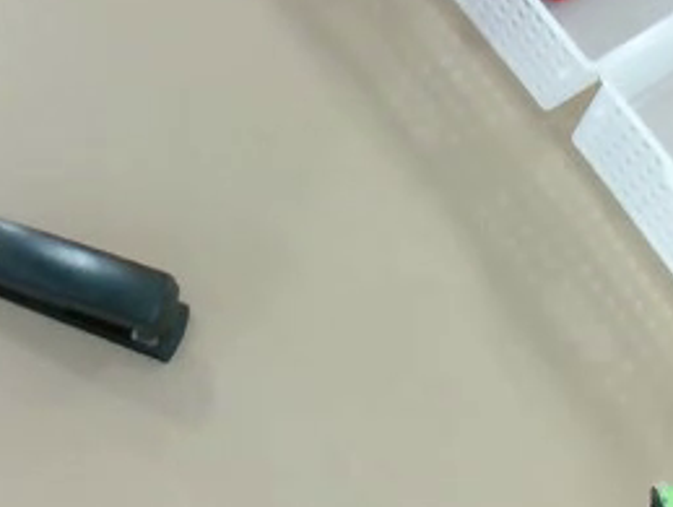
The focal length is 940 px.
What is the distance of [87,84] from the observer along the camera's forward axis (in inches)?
20.62

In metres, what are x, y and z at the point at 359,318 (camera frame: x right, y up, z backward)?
(0.013, -0.035, -0.507)

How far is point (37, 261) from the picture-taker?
434mm

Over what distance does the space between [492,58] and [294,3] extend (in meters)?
0.13

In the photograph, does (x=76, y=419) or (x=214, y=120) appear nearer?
(x=76, y=419)

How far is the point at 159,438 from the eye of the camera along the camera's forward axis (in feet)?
1.53

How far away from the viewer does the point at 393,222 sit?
0.53 m

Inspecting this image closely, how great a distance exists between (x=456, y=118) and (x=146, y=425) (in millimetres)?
254

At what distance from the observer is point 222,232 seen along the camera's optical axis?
1.667 ft

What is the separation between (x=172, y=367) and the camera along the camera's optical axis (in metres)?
0.48

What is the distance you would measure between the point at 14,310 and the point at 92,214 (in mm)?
67

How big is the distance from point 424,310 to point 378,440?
0.252ft

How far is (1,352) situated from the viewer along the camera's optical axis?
465 mm

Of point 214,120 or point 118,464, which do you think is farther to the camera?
point 214,120

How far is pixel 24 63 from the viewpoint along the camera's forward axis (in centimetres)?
52.1

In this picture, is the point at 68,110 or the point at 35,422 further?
the point at 68,110

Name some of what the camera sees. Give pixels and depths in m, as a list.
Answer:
- stapler [71, 284]: 0.431 m

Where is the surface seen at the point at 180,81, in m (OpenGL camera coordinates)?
(-0.090, 0.099, -0.534)
